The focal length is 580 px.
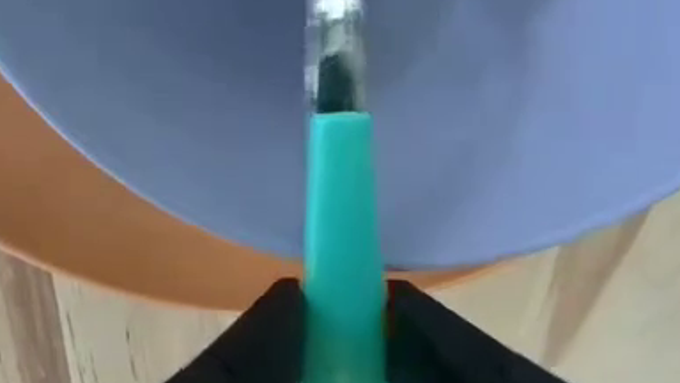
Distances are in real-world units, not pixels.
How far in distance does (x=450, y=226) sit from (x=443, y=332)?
0.106 ft

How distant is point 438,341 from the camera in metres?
0.080

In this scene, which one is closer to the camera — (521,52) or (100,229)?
(521,52)

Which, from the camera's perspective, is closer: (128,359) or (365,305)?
(365,305)

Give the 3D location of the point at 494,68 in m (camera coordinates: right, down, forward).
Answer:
(0.034, -0.027, 0.128)

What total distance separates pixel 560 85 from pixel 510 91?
0.034ft

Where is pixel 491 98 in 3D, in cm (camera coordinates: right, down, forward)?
(3.2, -2.0, 12.6)

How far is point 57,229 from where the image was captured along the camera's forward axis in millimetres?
155

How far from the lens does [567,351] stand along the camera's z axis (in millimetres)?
243

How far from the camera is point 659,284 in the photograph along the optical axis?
0.232 metres

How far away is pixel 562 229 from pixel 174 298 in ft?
0.347

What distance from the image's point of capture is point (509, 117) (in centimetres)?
12.4

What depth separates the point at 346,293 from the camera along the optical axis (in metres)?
0.094

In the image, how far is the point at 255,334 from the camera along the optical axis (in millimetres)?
79

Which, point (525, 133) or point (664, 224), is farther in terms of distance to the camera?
point (664, 224)

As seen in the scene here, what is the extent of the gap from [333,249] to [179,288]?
83mm

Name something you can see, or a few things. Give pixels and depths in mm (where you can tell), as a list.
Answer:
- green-handled spoon (339,220): 97 mm
- lavender bowl (436,45)

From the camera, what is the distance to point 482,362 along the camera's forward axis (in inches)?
2.89
